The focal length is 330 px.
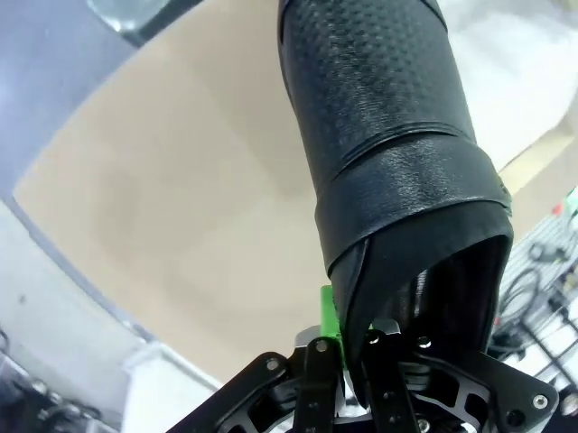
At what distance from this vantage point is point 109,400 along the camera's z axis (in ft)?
5.940

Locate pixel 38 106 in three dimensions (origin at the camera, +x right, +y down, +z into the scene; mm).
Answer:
(-1042, -476, 1009)

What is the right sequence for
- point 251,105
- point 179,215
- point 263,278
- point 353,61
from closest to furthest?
point 353,61 < point 251,105 < point 179,215 < point 263,278

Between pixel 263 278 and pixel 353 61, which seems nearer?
pixel 353 61

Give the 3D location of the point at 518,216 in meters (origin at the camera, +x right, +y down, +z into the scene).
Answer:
(0.422, -0.011, 0.503)

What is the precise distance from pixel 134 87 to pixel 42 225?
22.8cm

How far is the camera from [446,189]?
0.083m

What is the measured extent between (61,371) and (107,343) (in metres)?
0.542

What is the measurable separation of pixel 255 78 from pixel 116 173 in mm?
196

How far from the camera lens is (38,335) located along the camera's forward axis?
1.482 meters

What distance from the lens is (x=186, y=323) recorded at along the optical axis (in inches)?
18.40

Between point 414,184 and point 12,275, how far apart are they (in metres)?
1.979

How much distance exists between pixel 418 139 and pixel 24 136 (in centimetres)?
155.7

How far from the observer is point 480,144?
0.417 metres

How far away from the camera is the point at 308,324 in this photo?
1.679 feet

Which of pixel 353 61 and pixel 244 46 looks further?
pixel 244 46

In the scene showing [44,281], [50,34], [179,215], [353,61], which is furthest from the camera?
[44,281]

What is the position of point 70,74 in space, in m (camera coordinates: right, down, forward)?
(-0.860, -0.579, 0.988)

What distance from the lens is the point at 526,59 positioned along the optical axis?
35.5 cm

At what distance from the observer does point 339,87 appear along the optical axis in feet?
0.332

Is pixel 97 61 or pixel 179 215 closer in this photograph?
pixel 179 215

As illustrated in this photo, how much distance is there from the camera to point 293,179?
39.6 centimetres

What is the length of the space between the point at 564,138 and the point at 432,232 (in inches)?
22.26
